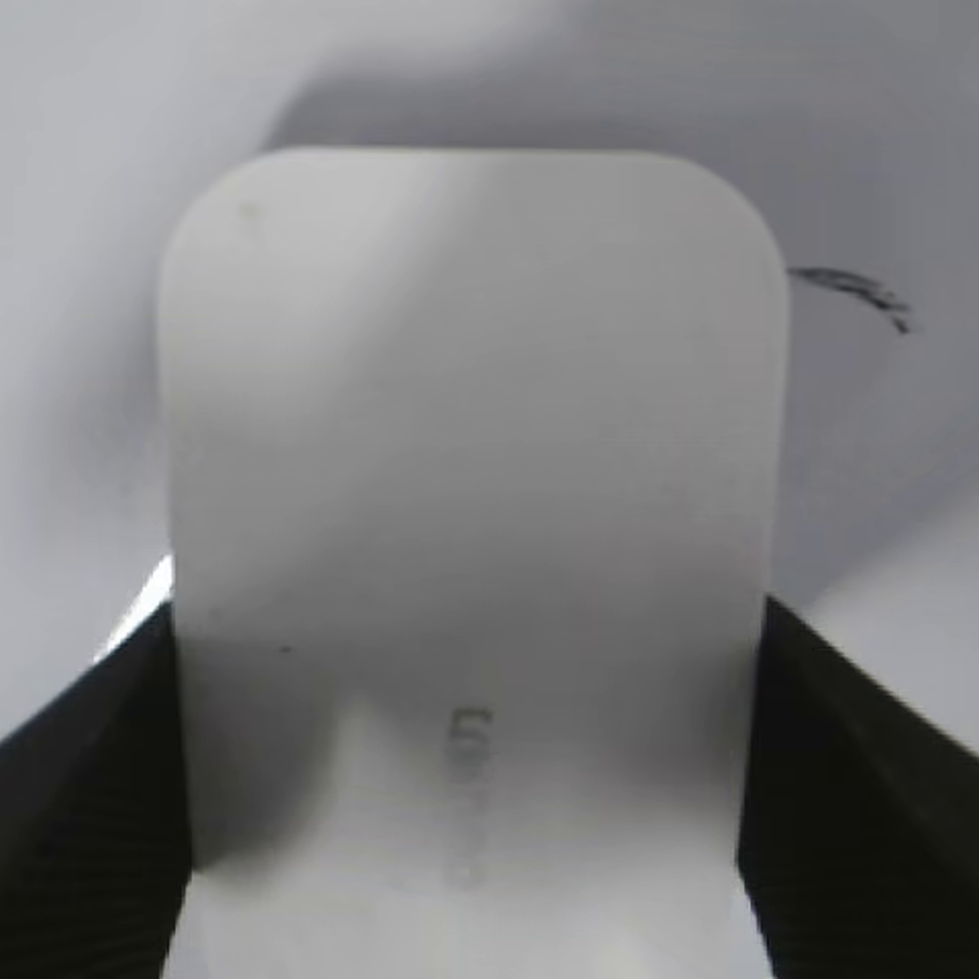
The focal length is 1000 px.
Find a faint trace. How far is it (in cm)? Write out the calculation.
Pixel: (865, 294)
Endpoints: (807, 265), (912, 320)
Size in the image = √((912 − 807)² + (320 − 265)²) = 119 px
True size ≈ 1.6 cm
Distance from the camera = focal length × true size ÷ size in the image = 1000 × 1.6 ÷ 119 = 13.4 cm
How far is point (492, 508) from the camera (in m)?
0.100
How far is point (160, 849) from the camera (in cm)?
9.8
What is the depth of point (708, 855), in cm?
10.9
